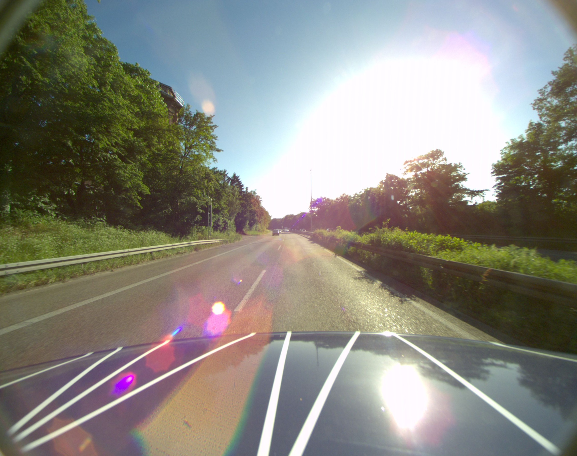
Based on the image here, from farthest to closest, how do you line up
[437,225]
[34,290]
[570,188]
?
1. [437,225]
2. [570,188]
3. [34,290]

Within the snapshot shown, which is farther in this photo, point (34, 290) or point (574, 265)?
point (574, 265)

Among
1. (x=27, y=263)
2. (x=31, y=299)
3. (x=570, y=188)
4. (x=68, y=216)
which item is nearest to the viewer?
(x=31, y=299)

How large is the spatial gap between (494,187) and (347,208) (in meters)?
37.6

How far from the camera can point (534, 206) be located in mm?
17050

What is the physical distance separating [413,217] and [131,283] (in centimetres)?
3759

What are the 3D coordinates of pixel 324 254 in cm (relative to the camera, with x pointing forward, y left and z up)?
(1265, -218, -153)

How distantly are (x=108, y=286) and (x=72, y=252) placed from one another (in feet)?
16.2

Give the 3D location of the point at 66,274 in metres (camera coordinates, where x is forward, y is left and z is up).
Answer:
(7.09, 7.82, -1.55)

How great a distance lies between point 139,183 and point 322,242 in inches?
614

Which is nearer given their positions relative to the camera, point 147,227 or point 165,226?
point 147,227

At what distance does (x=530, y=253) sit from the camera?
13.0 m

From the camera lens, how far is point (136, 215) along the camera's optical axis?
19.6 meters

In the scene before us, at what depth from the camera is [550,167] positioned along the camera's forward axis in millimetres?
17303

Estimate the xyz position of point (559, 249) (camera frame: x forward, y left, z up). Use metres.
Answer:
(12.84, -17.11, -1.25)

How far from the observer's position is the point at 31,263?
6899 mm

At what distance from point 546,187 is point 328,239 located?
17.6 meters

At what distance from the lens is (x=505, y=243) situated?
16473 mm

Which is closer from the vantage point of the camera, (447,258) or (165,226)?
(447,258)

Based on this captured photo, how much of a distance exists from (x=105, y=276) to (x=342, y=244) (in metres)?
11.9

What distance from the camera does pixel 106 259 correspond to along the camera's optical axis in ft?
29.1

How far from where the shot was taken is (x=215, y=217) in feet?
95.1

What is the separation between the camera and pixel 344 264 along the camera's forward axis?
9188 millimetres
